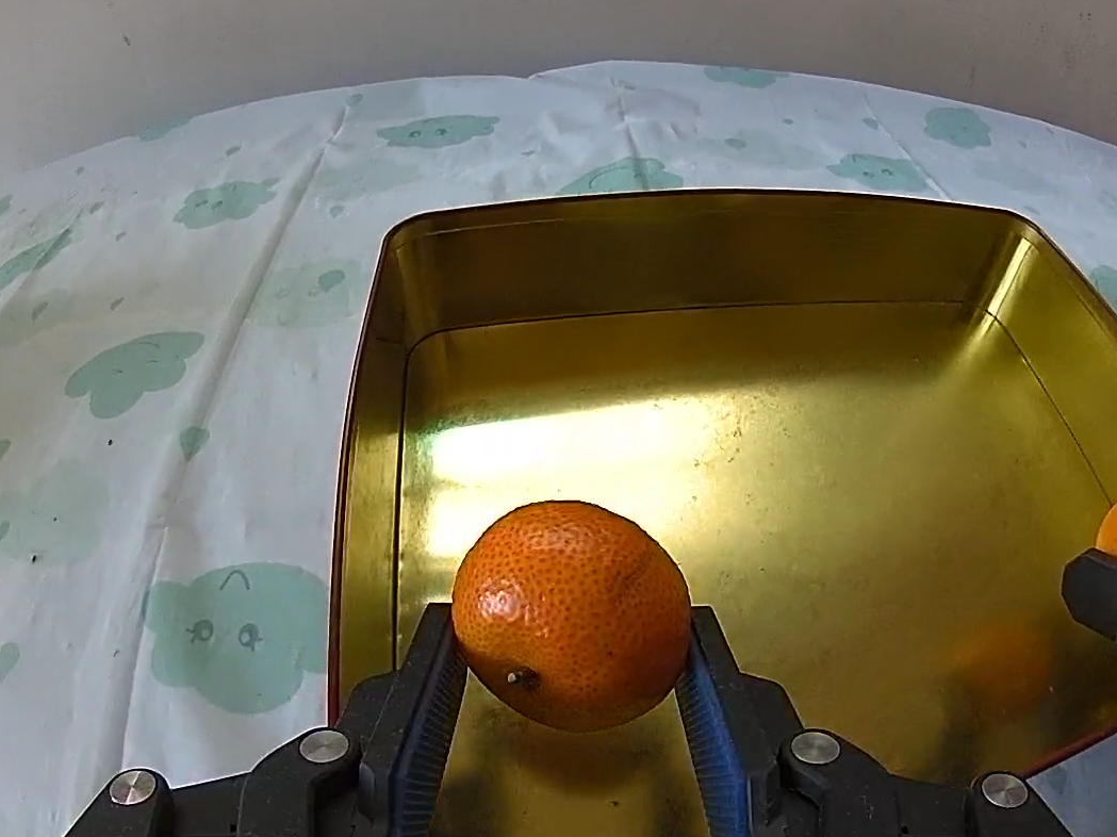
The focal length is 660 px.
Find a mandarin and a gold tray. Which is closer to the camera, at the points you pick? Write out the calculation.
Mandarin: at (572, 617), depth ≈ 9.6 cm
Gold tray: at (873, 415), depth ≈ 20.0 cm
Comparison: 9.6 < 20.0
Closer to the camera: mandarin
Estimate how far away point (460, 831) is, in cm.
12.8
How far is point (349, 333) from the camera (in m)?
0.229
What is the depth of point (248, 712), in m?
0.143
